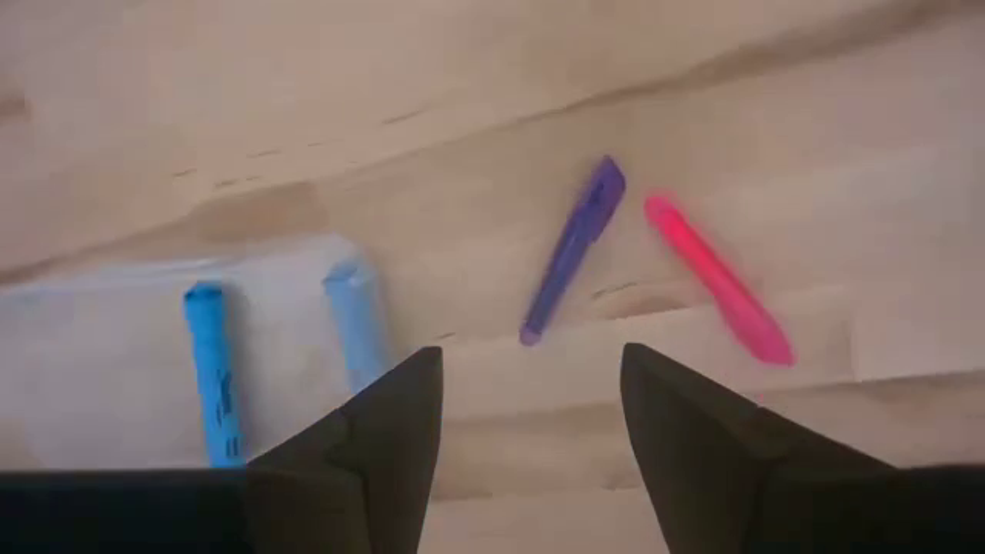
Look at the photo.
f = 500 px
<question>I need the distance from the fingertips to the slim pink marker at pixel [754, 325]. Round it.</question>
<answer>Estimated at 0.14 meters.</answer>
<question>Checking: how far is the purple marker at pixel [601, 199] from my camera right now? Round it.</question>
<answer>0.20 meters.</answer>
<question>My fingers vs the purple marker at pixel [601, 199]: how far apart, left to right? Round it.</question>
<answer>Should be 0.03 meters to the right.</answer>
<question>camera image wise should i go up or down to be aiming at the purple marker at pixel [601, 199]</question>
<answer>Up, as the camera sees it.</answer>
